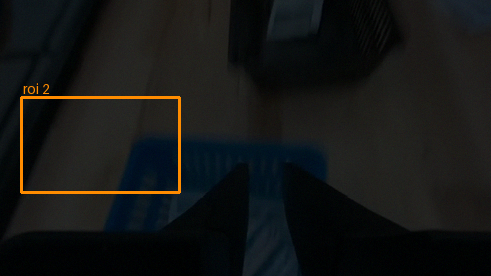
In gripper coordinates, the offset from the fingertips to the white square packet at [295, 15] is 4.0 cm right, 6.7 cm up and 18.6 cm forward.
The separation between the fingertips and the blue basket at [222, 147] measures 5.3 cm.
